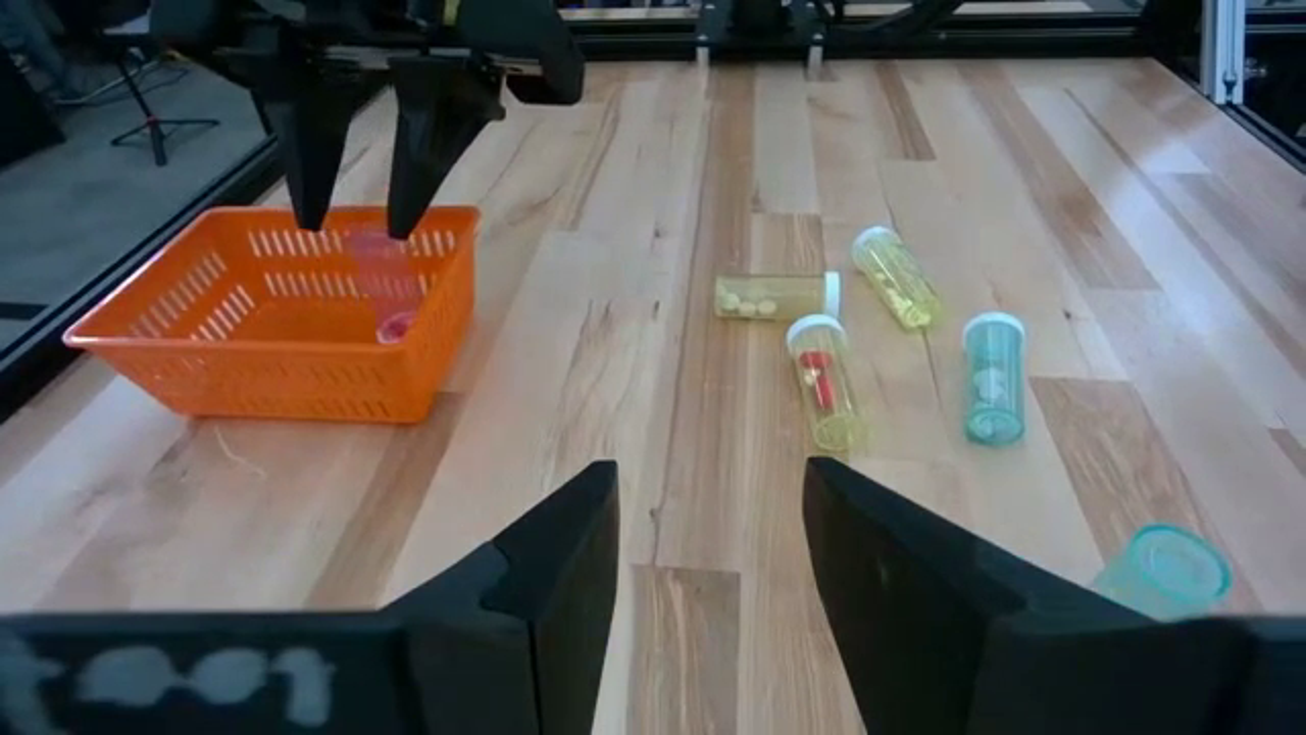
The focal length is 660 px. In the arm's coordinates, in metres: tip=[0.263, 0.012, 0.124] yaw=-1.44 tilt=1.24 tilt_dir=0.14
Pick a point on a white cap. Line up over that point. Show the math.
White cap: at (819, 319)
Spot straight below the gripper: below the image
Gap right in the image ≈ 0.062 m
Gap up in the image ≈ 0.181 m
Image right, in the arm's axes = (cos(yaw), sin(yaw)) = (cos(-1.44), sin(-1.44)) = (0.130, -0.991)
Image up, in the arm's axes = (-sin(yaw), cos(yaw)) = (0.991, 0.130)
Move = gap right × image right + gap up × image up = 0.062 × (0.130, -0.991) + 0.181 × (0.991, 0.130) = (0.187, -0.038) m
Target = tip + move = (0.263, 0.012) + (0.187, -0.038) = (0.450, -0.026) m
Distance to move = √(0.187² + (-0.038)²) = 0.191 m
Lined up before the move (within 0.02 m)? 0.191 ≥ 0.02, so no
